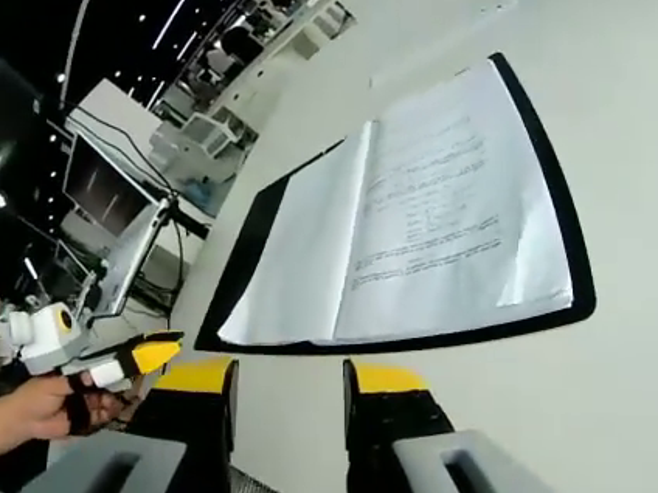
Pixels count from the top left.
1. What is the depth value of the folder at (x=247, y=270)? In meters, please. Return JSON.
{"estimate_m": 0.466}
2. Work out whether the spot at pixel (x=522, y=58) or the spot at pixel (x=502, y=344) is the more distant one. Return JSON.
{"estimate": "spot at pixel (x=522, y=58)"}
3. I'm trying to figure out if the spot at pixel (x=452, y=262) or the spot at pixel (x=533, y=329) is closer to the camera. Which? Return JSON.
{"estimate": "spot at pixel (x=533, y=329)"}
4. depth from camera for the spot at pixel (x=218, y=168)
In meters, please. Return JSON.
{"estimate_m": 3.445}
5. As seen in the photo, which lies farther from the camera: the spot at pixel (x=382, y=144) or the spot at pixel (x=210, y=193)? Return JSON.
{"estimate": "spot at pixel (x=210, y=193)"}
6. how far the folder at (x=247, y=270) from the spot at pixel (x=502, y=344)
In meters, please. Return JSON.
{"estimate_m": 0.370}
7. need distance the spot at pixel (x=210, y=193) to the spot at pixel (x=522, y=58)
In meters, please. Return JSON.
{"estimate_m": 3.846}
